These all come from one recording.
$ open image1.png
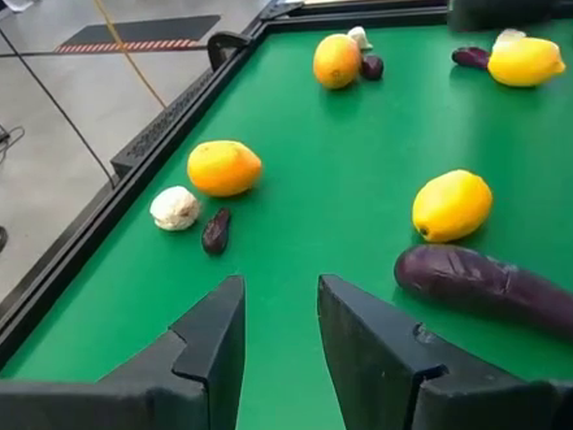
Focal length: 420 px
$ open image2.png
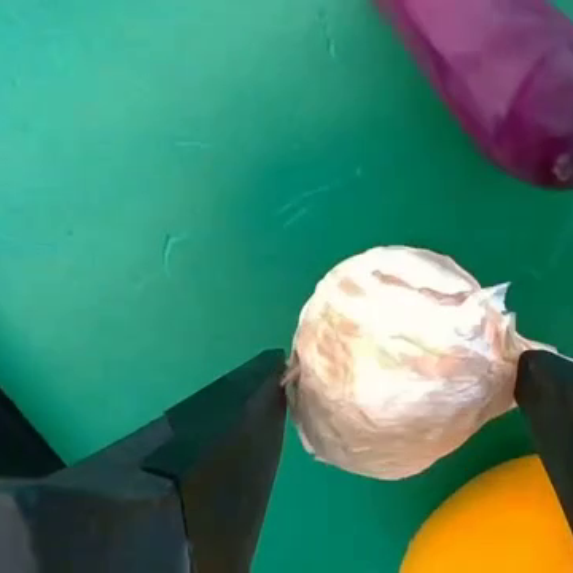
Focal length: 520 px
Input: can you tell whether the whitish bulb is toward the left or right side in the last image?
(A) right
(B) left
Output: A
